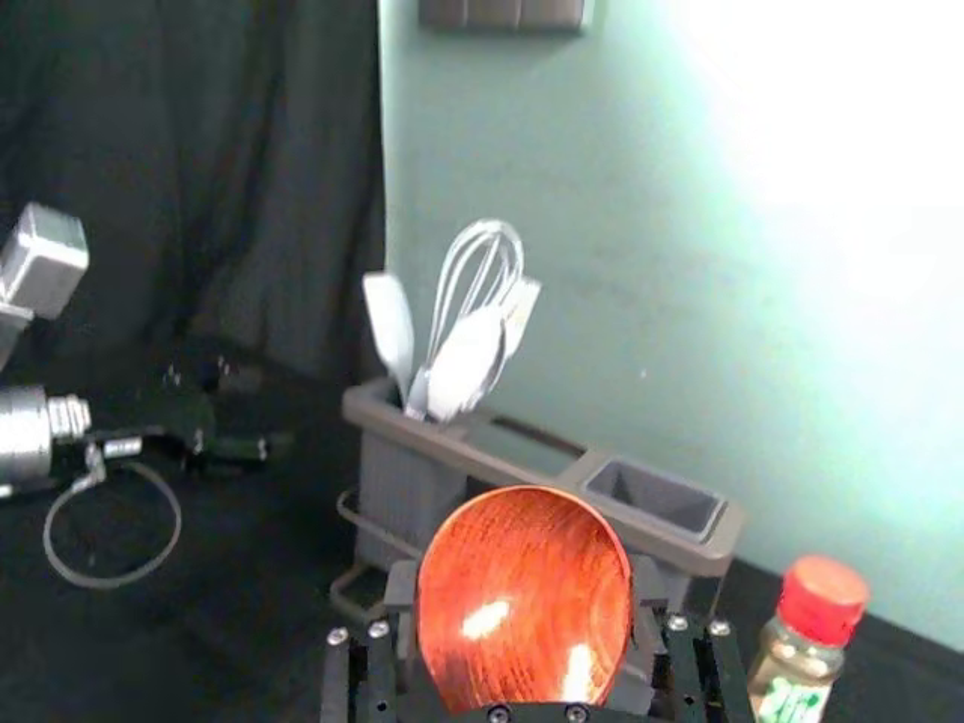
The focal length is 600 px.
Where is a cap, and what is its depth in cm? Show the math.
Pixel: (824, 595)
Opposite edges: (803, 636), (840, 562)
Size in the image = sqrt((840 - 803)**2 + (636 - 562)**2) = 83 px
Actual size ~ 3.7 cm
Depth = focal length * actual size / size in the image = 600 * 3.7 / 83 = 26.7 cm
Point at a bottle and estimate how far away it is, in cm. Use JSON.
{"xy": [791, 677], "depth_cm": 26.2}
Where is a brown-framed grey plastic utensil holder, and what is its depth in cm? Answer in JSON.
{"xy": [416, 470], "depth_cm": 35.8}
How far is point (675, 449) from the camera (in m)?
0.846
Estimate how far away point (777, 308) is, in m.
0.728
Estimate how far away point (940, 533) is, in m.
0.695
